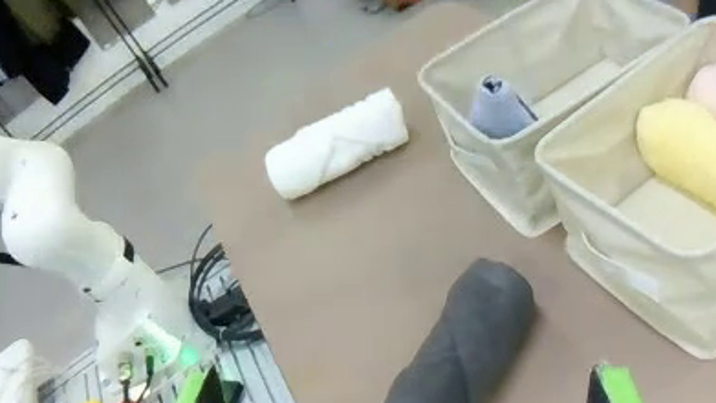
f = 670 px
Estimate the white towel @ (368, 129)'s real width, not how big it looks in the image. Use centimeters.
8.4 centimeters
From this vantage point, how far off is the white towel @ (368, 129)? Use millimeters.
927 millimeters
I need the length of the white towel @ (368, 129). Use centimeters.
21.4 centimeters
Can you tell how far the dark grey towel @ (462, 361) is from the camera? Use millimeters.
578 millimeters
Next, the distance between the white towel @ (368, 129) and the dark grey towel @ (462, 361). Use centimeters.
43.7 centimeters
